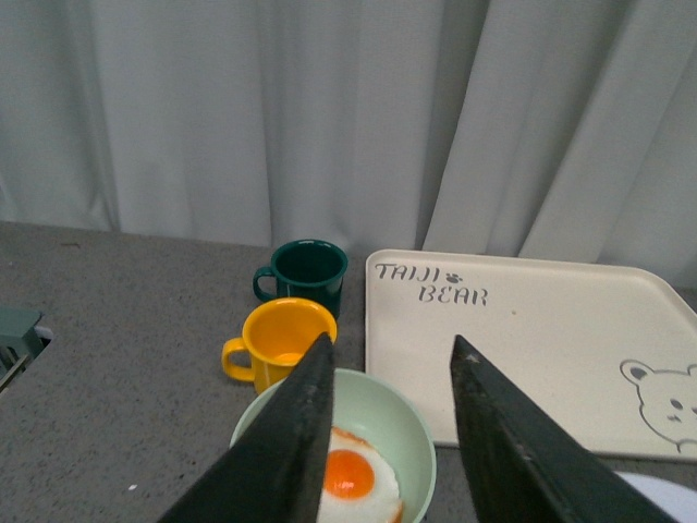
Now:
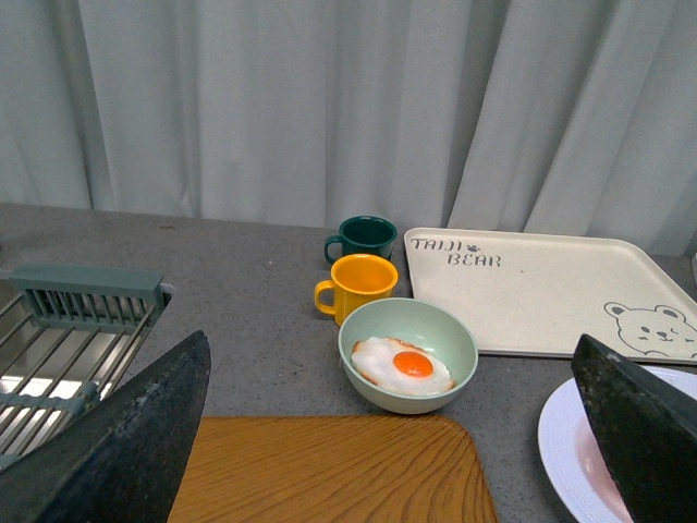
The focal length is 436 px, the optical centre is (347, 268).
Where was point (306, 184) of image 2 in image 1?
[243, 194]
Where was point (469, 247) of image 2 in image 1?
[449, 277]
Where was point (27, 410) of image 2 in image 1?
out of view
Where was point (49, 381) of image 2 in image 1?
out of view
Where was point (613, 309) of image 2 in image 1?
[632, 372]
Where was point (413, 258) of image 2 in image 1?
[374, 292]
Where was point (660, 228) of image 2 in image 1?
[691, 256]
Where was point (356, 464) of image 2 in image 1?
out of view
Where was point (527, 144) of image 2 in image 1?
[525, 147]
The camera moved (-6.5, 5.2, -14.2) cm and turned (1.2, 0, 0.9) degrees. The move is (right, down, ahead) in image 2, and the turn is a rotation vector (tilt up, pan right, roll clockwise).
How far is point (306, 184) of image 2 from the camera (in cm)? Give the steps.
Match in image 1: (243, 194)
Lens distortion: small
Without the rotation = (243, 194) rotated by (-1.2, 0, -0.9) degrees = (242, 205)
Parallax in x = 242 - 306 = -64 px
Pixels from centre = 242 - 347 = -105 px
Depth = (focal length * move right - pixels from centre * move ahead) / parallax = (436 * (-6.5) - (-105) * (-14.2)) / (-64) = (-2834 - 1491) / (-64) = -4325 / (-64) = 67.6 cm
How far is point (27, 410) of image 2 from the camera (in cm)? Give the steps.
Match in image 1: out of view, so can't triangulate
Estimated depth ≈ 48.0 cm
